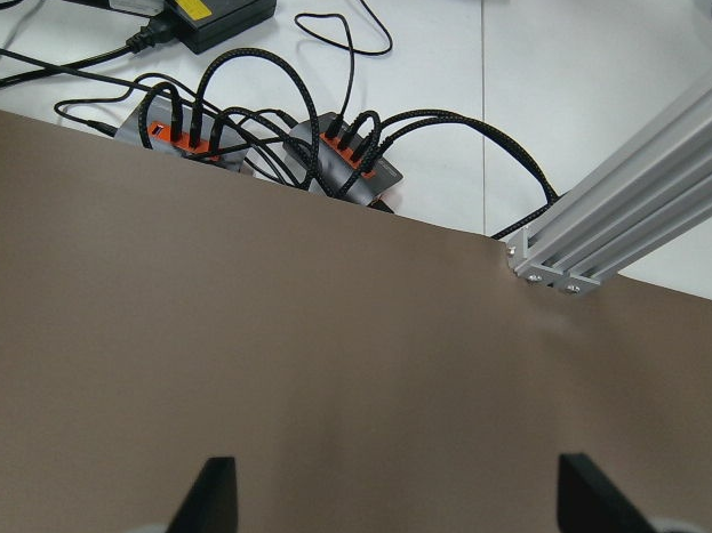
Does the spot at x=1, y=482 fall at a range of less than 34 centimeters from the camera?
yep

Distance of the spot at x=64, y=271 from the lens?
It's about 29.9 centimeters away.

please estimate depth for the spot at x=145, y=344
I'd say 29.7 centimeters.

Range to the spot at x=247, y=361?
Looks like 31.2 centimeters.

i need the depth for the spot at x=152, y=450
The camera is 27.4 centimeters from the spot at x=152, y=450.

